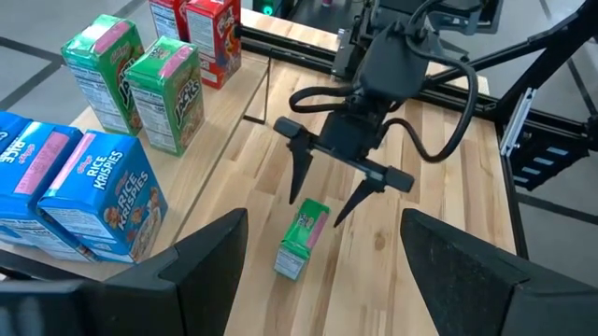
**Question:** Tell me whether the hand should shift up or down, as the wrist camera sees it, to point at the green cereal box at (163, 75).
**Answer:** up

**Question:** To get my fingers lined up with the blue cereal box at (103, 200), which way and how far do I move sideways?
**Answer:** left by 153 millimeters

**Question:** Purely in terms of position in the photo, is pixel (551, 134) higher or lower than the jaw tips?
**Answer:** higher

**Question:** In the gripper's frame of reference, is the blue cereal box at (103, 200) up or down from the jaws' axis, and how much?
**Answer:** down by 39 millimeters

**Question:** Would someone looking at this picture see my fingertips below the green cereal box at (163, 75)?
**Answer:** yes

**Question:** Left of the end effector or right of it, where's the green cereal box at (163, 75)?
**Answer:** left

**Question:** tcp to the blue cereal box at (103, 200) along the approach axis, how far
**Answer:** 100 millimeters

